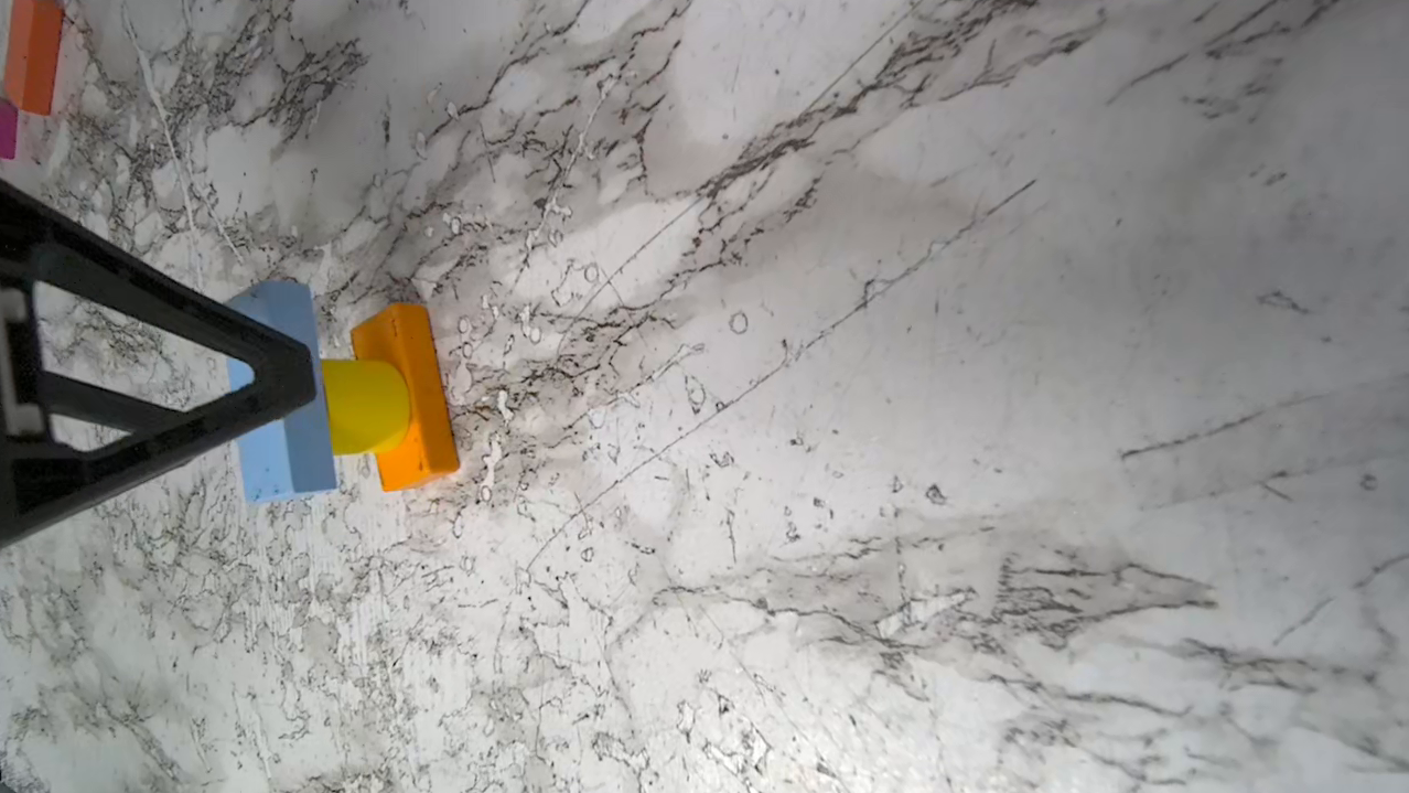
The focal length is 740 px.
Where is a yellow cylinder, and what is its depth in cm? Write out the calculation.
Pixel: (366, 387)
Edges: (326, 409), (409, 399)
Span in the image = √((409 - 326)² + (409 - 399)²) = 84 px
Physical span ≈ 2.7 cm
Depth = focal length × physical span / span in the image = 740 × 2.7 / 84 = 23.8 cm
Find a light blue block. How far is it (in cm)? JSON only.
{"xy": [284, 456], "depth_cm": 21.7}
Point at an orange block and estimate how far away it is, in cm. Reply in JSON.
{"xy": [35, 10], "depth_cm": 41.6}
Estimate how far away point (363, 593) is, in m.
0.303
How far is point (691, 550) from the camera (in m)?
0.212
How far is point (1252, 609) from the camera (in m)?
0.142
